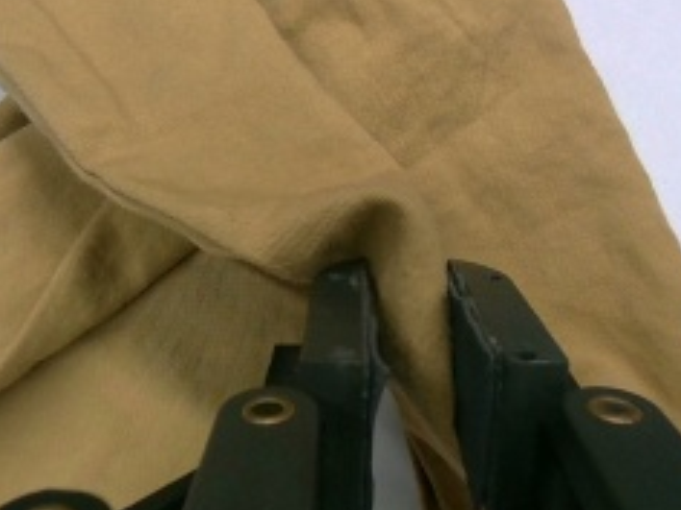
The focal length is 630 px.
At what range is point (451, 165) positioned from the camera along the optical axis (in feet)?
0.485

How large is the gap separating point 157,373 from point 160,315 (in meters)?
0.012

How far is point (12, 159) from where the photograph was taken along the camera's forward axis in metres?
0.127

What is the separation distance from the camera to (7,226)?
119mm

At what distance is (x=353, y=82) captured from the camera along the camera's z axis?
159mm

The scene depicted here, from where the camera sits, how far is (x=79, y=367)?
11.5 centimetres

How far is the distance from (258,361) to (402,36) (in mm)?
95

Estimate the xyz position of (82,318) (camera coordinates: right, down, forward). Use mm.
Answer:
(-47, 12, 116)

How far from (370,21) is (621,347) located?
4.01 inches

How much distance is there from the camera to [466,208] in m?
0.142

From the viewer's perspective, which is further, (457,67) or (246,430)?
(457,67)

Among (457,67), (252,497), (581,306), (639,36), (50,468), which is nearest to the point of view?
(252,497)

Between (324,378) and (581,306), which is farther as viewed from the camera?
(581,306)

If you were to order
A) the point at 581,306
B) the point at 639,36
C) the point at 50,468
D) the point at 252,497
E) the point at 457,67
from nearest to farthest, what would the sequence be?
the point at 252,497
the point at 50,468
the point at 581,306
the point at 457,67
the point at 639,36

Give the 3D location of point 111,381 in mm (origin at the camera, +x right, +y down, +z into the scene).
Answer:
(-42, 23, 114)

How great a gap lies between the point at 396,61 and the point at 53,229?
92 millimetres

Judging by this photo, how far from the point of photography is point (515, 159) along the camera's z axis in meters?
0.149

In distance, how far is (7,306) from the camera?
0.112 m

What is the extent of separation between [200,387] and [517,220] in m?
0.078

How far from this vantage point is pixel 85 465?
4.10 inches

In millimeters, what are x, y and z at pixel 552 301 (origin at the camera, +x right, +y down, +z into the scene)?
(46, 10, 134)

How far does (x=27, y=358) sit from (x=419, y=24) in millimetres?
121

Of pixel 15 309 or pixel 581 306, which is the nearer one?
pixel 15 309
